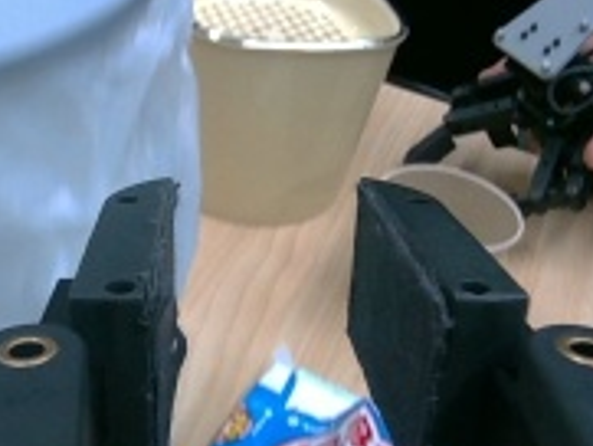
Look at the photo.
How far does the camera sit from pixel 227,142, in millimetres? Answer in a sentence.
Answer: From the viewpoint of this photo, pixel 227,142 is 430 millimetres away.
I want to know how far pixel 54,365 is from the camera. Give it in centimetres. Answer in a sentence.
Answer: In camera coordinates, pixel 54,365 has a depth of 7.0 centimetres.
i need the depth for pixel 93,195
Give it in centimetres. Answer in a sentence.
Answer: The depth of pixel 93,195 is 13.0 centimetres.
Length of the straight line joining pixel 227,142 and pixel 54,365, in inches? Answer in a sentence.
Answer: Measured in 3D, the distance from pixel 227,142 to pixel 54,365 is 14.4 inches.
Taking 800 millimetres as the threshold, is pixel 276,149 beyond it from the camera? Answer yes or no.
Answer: no
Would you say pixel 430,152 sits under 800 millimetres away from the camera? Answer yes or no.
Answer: yes
